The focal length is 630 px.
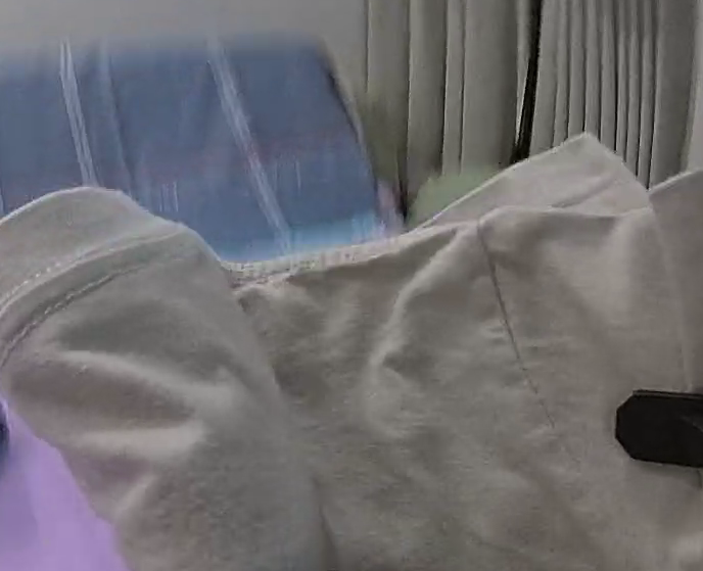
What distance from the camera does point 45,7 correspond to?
1.088 metres

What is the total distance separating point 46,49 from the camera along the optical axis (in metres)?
1.044

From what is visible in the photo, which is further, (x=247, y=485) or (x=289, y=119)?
(x=289, y=119)

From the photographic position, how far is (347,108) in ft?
4.461

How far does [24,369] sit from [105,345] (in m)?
0.016

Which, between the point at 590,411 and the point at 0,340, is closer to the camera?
the point at 0,340

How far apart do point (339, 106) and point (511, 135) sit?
39.6 centimetres

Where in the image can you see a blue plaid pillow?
(66, 180)

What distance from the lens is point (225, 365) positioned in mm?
106

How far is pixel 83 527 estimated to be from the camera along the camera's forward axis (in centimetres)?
32.2

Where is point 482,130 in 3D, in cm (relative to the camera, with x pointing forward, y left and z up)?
(145.3, -31.4, 37.7)

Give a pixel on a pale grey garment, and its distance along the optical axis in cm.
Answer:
(475,425), 16.1 cm

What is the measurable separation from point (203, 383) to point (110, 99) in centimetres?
112.4

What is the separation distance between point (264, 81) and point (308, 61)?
135 mm

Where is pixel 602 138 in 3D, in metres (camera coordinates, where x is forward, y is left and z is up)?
(1.191, -0.509, 0.318)

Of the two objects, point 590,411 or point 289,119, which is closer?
point 590,411

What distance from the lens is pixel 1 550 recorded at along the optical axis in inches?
11.59

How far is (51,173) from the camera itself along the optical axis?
0.968 meters

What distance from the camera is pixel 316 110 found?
1306 millimetres
